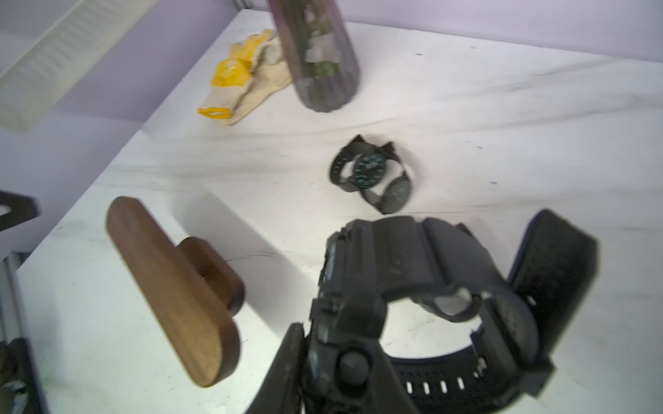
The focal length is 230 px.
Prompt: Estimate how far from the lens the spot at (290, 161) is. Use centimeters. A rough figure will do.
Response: 34 cm.

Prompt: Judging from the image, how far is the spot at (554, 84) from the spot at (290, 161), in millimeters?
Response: 334 mm.

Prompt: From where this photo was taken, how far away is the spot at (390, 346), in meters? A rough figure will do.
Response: 0.22 m.

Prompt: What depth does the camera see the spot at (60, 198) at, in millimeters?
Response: 491 mm.

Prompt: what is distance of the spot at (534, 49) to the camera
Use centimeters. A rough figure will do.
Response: 30 cm.

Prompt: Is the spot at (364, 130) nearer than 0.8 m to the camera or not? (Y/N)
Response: Y.

